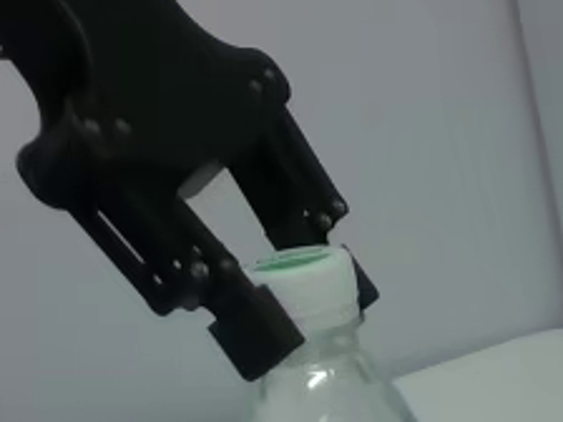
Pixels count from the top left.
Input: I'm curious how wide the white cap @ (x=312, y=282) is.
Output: Roughly 2.2 cm.
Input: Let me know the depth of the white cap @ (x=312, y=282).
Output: Roughly 39.7 cm.
